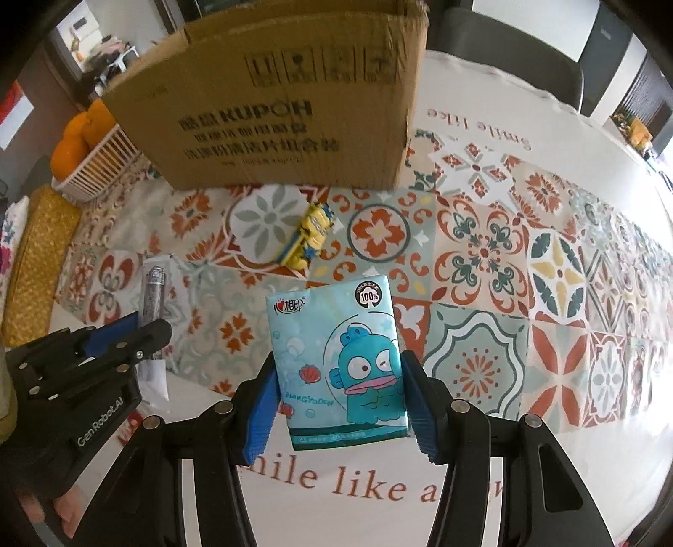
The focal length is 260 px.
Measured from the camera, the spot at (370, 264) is 19.5cm away.
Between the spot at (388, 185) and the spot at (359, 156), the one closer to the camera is the spot at (359, 156).
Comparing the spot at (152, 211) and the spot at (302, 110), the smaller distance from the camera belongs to the spot at (302, 110).
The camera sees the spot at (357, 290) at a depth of 9.8cm.
